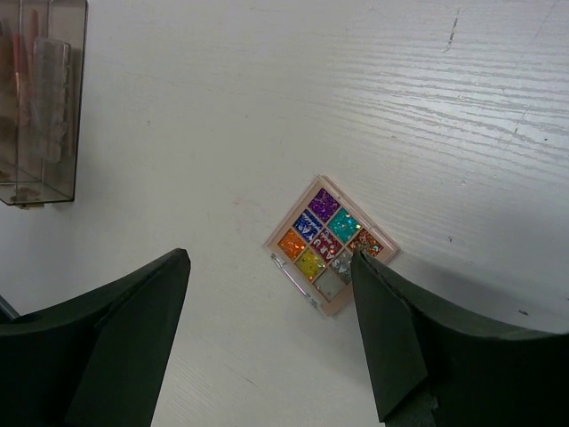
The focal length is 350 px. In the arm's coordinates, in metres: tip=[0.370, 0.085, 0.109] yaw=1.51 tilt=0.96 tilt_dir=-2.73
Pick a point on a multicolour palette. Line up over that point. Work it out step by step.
Multicolour palette: pixel (331, 242)
Going straight down, the gripper lands at: (350, 236)
Offset right in the image ≈ -0.013 m
Offset up in the image ≈ -0.005 m
Image right, in the arm's axes = (cos(yaw), sin(yaw)) = (cos(1.51), sin(1.51)) = (0.061, 0.998)
Image up, in the arm's axes = (-sin(yaw), cos(yaw)) = (-0.998, 0.061)
Move = offset right × image right + offset up × image up = -0.013 × (0.061, 0.998) + (-0.005) × (-0.998, 0.061) = (0.004, -0.013) m
New position = tip + move = (0.370, 0.085) + (0.004, -0.013) = (0.374, 0.072) m
Distance to move = √(0.004² + (-0.013)²) = 0.014 m
Already lined up (within 0.02 m)? 0.014 < 0.02, so yes
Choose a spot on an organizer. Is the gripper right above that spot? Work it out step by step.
Organizer: pixel (36, 99)
Going straight down, the gripper lands at: (350, 236)
Offset right in the image ≈ -0.405 m
Offset up in the image ≈ 0.140 m
Image right, in the arm's axes = (cos(yaw), sin(yaw)) = (cos(1.51), sin(1.51)) = (0.061, 0.998)
Image up, in the arm's axes = (-sin(yaw), cos(yaw)) = (-0.998, 0.061)
Move = offset right × image right + offset up × image up = -0.405 × (0.061, 0.998) + 0.140 × (-0.998, 0.061) = (-0.164, -0.396) m
New position = tip + move = (0.370, 0.085) + (-0.164, -0.396) = (0.206, -0.311) m
Distance to move = √((-0.164)² + (-0.396)²) = 0.429 m
Lined up (within 0.02 m)? 0.429 ≥ 0.02, so no
